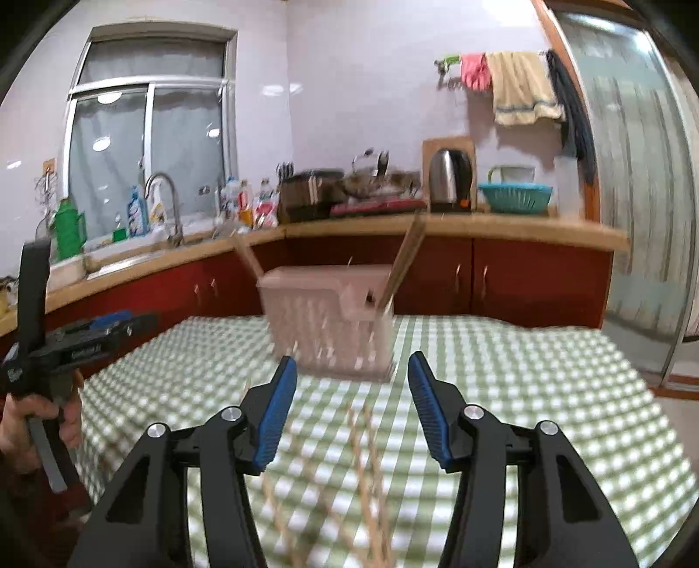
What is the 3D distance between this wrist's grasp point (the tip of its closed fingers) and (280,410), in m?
0.047

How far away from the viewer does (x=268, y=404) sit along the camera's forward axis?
85mm

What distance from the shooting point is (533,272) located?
0.527 metres

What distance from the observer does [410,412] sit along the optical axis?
291 mm

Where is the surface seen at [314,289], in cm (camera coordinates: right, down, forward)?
(-4.5, -0.7, 32.3)

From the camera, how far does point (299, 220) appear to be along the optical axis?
1.133 meters

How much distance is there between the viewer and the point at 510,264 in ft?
1.834

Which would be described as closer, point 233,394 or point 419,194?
point 233,394

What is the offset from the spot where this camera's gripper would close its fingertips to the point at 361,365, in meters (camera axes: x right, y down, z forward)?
(0.011, 0.055, 0.216)

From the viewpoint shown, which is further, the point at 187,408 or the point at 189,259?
the point at 189,259

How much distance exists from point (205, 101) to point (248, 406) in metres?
2.018

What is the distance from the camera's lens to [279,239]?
1.028 m

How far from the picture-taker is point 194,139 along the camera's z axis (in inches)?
49.90

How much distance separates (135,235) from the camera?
98.0cm

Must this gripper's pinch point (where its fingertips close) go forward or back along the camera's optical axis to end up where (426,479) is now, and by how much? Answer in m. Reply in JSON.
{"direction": "forward", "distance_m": 0.068}

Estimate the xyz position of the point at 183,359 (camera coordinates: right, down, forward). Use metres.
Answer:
(-0.335, 0.129, 0.449)

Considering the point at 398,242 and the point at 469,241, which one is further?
the point at 398,242

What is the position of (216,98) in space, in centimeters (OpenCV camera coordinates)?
(-92.6, -135.0, 130.2)

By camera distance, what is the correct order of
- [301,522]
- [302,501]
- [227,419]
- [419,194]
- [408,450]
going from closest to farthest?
[227,419], [301,522], [302,501], [408,450], [419,194]

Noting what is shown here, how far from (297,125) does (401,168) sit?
885 mm

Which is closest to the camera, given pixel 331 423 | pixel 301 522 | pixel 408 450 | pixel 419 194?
pixel 301 522

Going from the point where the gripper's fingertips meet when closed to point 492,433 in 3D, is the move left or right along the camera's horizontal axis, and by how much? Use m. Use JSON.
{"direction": "right", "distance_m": 0.041}

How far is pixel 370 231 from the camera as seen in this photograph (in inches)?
30.60

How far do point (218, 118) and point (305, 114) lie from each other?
0.602m

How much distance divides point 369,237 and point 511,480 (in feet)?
2.362

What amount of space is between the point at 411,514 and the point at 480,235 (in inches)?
23.12

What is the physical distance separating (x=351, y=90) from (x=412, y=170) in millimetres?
645
